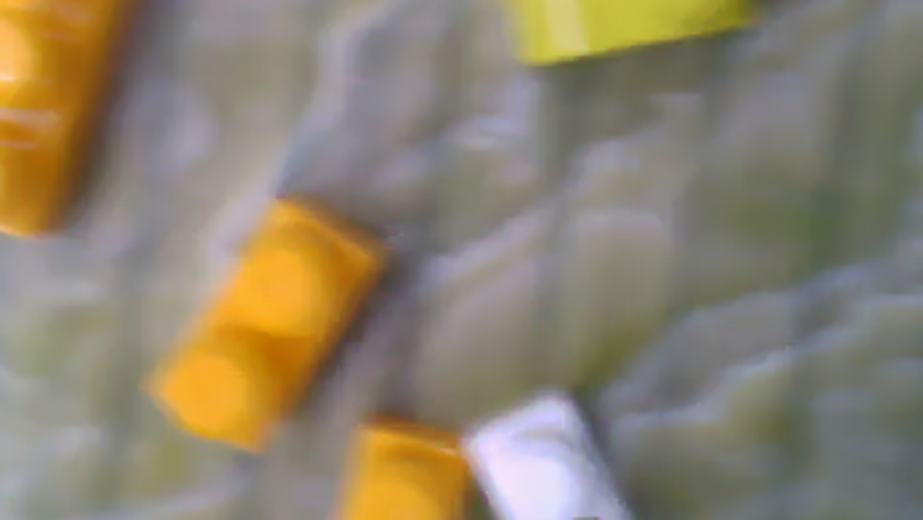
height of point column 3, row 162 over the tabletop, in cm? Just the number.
3.5
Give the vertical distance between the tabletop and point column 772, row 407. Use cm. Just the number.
0.0
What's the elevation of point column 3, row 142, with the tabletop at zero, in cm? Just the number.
3.4
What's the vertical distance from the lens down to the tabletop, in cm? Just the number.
33.9
